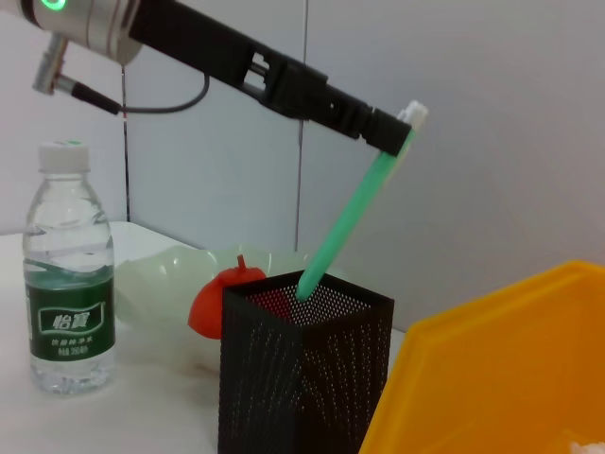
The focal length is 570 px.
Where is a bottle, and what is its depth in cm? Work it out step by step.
Pixel: (68, 243)
Opposite edges: (65, 143), (71, 393)
Span in pixels = √((71 − 65)² + (393 − 143)²) = 250 px
Physical span ≈ 17.7 cm
Distance = focal length × physical span / span in pixels = 570 × 17.7 / 250 = 40.4 cm
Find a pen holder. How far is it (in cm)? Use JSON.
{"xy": [305, 363], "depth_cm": 28.6}
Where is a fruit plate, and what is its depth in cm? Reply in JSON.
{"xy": [158, 286], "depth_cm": 55.1}
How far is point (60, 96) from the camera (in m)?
0.82
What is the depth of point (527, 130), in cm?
44.2
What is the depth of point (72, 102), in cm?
83.7
